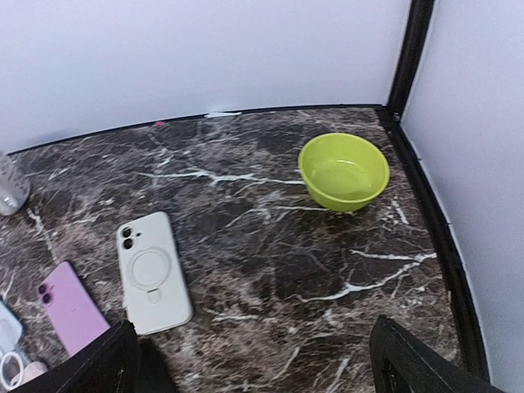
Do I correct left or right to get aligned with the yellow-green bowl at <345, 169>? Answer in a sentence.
Measured against the claw, the yellow-green bowl at <345, 169> lies right.
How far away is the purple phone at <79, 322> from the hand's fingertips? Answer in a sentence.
The purple phone at <79, 322> lies roughly 30.0 centimetres from the fingertips.
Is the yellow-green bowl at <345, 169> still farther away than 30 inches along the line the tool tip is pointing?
Nope
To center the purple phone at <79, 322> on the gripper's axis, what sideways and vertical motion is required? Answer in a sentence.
Aligning the claw with the purple phone at <79, 322> in the end effector's frame takes 21.6 centimetres left and 17.1 centimetres down.
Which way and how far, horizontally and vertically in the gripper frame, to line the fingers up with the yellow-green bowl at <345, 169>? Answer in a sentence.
To center the yellow-green bowl at <345, 169> on the tool axis, the gripper moves 12.3 centimetres right and 3.9 centimetres down.
